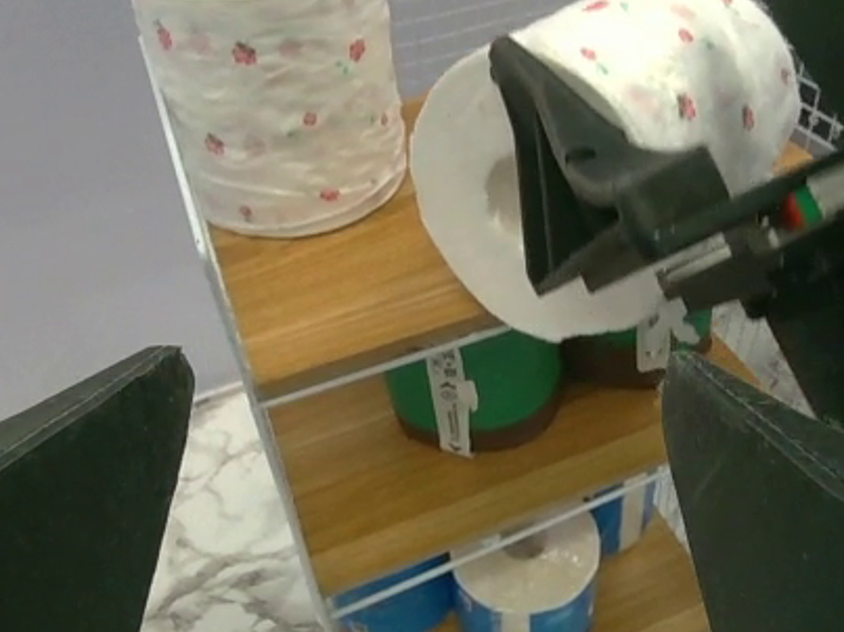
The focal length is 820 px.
In pixel coordinates where y counts downward from the top row, which of the dotted paper towel roll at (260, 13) or the top tier has the larger y value? The top tier.
If the image were mistakenly rotated 180 degrees, which side of centre would the dotted paper towel roll land on, right or left? Right.
If the dotted paper towel roll slid straight toward the gripper, which way would it move across this image, right or left? Right.
